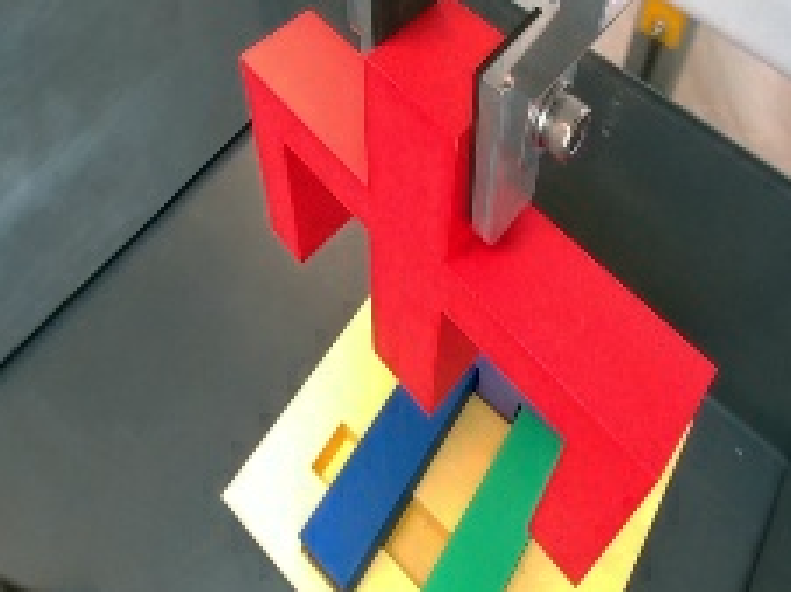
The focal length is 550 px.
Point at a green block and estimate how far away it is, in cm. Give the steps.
Location: (488, 544)
Edge pixels: (449, 543), (511, 574)
Size in pixels = √((511 - 449)² + (574 - 543)²) = 69 px
Physical size ≈ 3.8 cm
Distance from the camera = focal length · physical size / size in pixels = 550 · 3.8 / 69 = 30.3 cm
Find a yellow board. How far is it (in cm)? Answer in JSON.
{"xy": [292, 478], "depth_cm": 36.3}
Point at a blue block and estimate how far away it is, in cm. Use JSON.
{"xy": [383, 474], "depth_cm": 33.7}
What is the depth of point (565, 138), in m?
0.111
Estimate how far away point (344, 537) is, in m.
0.321
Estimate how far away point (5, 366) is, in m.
0.455
